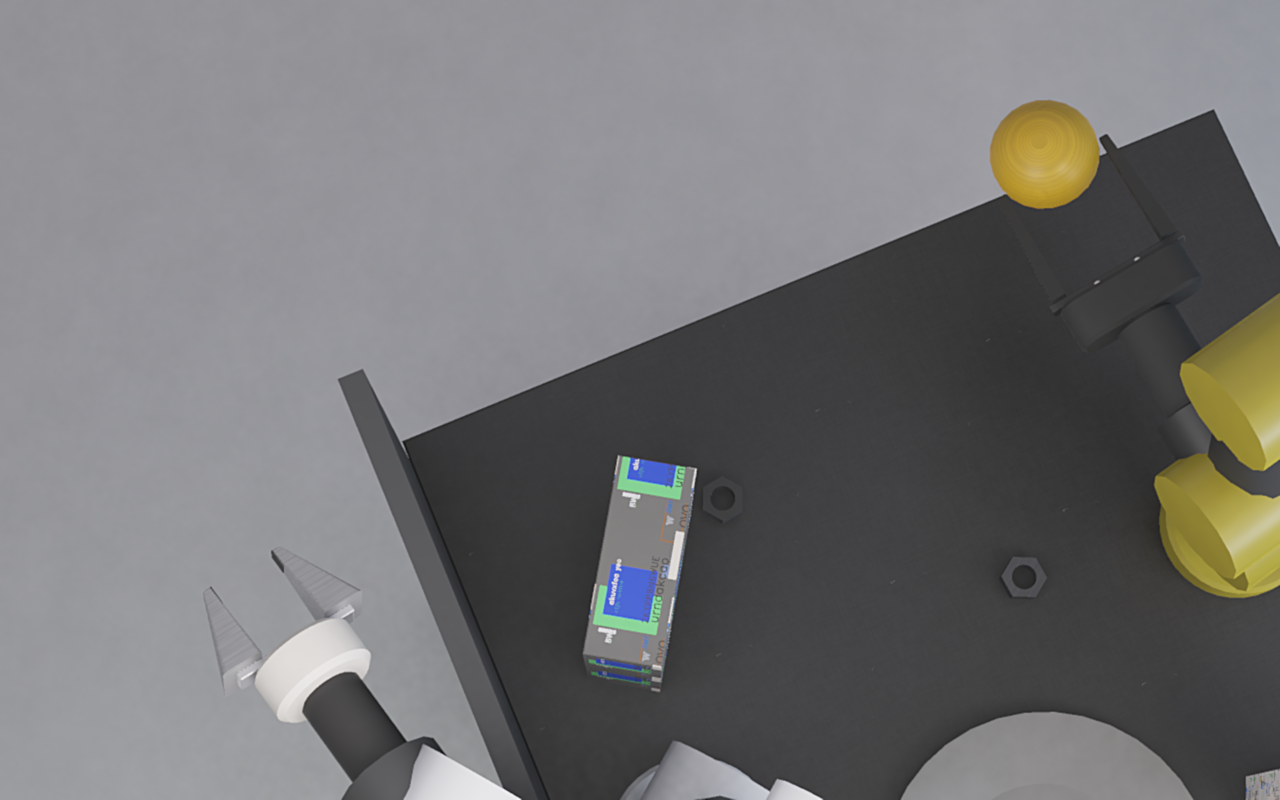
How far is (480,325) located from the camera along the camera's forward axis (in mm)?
3113

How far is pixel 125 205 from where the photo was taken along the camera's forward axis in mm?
3141

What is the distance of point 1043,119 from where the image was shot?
6.504 ft

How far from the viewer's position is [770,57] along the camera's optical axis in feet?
10.417

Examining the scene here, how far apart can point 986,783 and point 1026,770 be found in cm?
3.4

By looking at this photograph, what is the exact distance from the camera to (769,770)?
7.030ft

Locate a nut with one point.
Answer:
(1032, 568)

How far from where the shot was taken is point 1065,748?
2134 millimetres

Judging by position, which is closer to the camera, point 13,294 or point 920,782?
point 920,782

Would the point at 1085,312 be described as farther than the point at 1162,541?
No

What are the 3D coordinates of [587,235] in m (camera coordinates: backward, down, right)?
(-3.134, -0.194, -0.062)

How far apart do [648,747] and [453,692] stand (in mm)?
914

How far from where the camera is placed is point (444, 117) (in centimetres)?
316.1

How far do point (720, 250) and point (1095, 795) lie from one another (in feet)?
3.755

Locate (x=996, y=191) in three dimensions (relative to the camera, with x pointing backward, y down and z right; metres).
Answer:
(-3.144, -0.247, 0.422)

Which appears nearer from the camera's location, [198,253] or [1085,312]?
[1085,312]

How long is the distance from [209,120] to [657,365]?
3.714 feet

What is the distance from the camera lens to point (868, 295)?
7.275 ft
